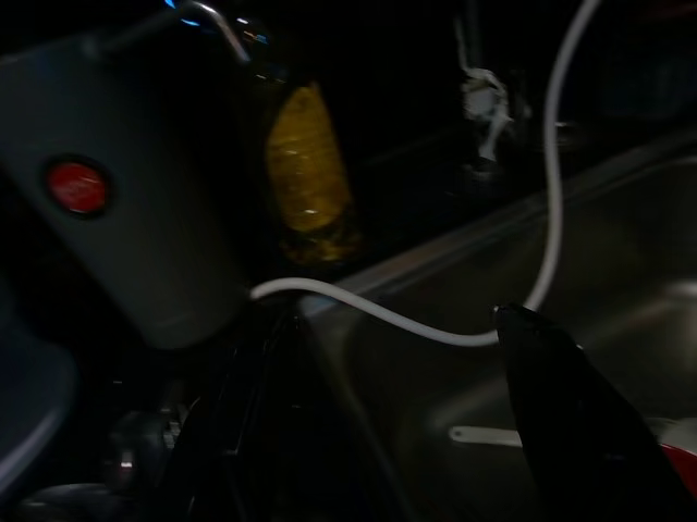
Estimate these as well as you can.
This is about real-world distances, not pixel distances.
the spot at pixel (401, 393) to the spot at pixel (82, 201) dist: 31 centimeters
camera-to-spot at pixel (379, 365) distance: 39 centimeters
lens-to-spot at pixel (122, 502) distance: 24 centimeters
the spot at pixel (82, 201) z distance from camera: 29 centimeters
the spot at pixel (413, 253) distance to camera: 42 centimeters
depth to the spot at pixel (87, 203): 29 centimeters
the spot at pixel (227, 272) range from camera: 37 centimeters
